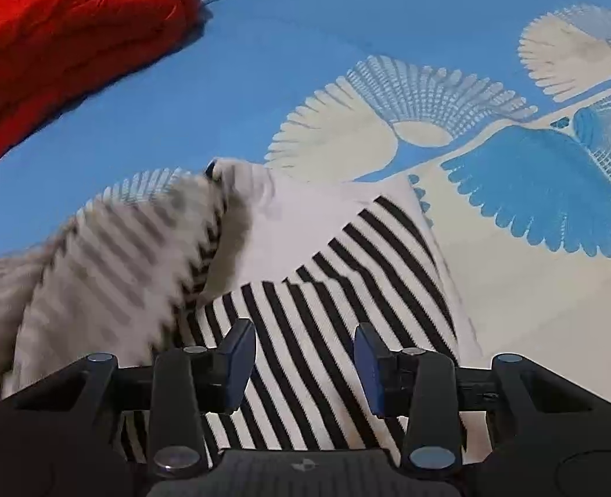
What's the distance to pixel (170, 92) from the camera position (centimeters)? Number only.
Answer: 55.3
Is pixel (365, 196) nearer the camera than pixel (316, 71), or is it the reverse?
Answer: pixel (365, 196)
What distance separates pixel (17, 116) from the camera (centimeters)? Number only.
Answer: 60.8
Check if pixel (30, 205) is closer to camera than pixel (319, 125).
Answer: no
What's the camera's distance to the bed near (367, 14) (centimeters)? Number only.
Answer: 51.5
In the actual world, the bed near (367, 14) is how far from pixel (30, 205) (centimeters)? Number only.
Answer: 53.0
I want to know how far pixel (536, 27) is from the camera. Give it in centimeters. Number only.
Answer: 40.5
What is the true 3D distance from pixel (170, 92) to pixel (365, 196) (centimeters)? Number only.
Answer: 36.0
